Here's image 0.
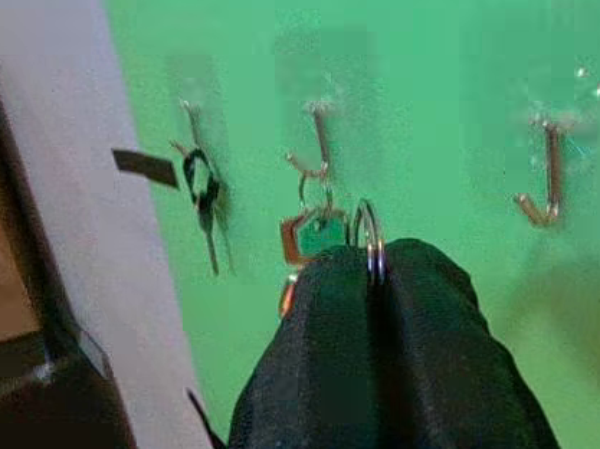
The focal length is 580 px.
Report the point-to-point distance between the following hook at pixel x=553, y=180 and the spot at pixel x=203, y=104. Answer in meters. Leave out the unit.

0.178

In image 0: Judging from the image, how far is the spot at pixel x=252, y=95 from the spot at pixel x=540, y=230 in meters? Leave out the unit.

0.133

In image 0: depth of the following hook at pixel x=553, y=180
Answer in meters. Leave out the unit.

0.140

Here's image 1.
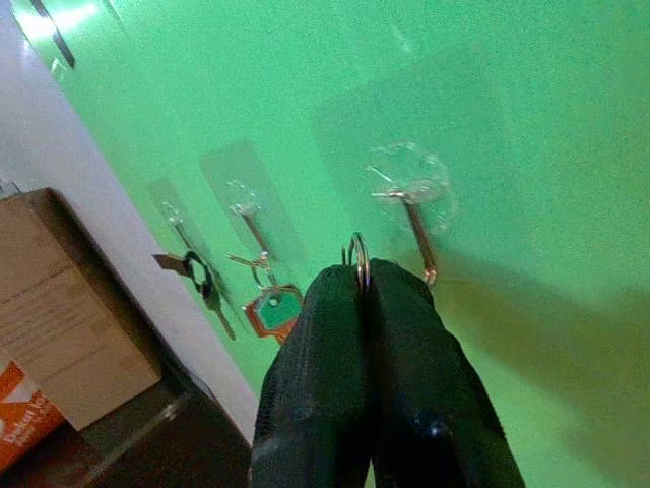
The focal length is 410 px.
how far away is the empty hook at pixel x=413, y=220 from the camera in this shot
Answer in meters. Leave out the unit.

0.104

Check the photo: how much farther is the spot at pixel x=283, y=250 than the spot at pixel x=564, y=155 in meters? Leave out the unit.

0.099

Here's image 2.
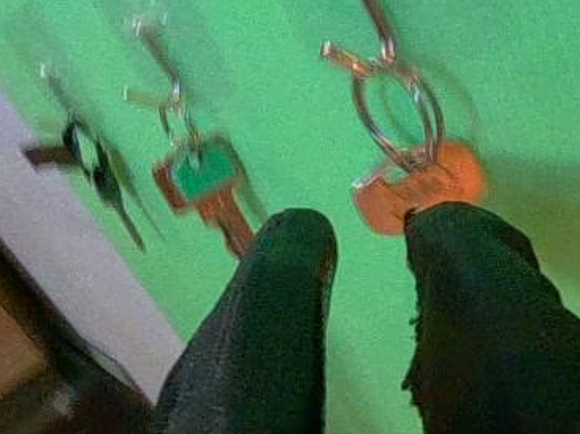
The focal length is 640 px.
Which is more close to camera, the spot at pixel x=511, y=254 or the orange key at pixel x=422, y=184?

spot at pixel x=511, y=254

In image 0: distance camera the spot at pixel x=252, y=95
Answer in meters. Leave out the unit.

0.237

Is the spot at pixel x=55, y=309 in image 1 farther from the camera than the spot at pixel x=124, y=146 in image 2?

yes

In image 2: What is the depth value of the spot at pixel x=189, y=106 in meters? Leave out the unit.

0.195

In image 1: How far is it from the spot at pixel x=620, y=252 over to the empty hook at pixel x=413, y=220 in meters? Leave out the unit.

0.044

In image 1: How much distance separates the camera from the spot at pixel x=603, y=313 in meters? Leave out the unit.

0.083

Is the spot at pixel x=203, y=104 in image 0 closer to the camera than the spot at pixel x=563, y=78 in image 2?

no

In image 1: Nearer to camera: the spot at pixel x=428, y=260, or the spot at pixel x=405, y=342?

spot at pixel x=405, y=342

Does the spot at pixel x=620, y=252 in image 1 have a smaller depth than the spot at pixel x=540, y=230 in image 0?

yes

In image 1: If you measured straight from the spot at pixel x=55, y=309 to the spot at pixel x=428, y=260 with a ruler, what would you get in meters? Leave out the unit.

0.714

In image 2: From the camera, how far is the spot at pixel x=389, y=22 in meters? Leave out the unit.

0.115

